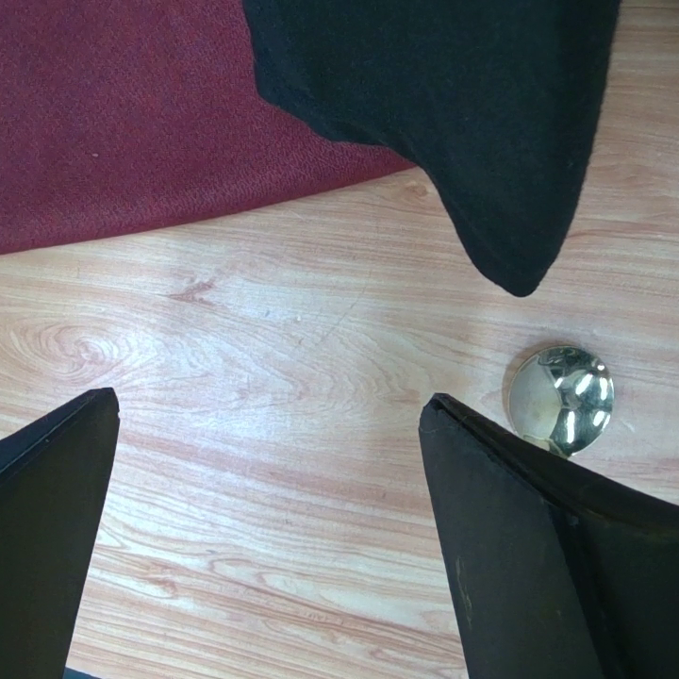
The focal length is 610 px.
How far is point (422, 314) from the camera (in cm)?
26.5
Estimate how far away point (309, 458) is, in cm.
27.9
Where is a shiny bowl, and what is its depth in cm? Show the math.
Position in the image: (558, 397)
Endpoints: (512, 375), (609, 421)
Span in pixels = sqrt((609 - 512)^2 + (421 - 375)^2) = 107 px
True span ≈ 4.0 cm
Distance = focal length * true span / span in pixels = 610 * 4.0 / 107 = 22.8 cm
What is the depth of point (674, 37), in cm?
23.7
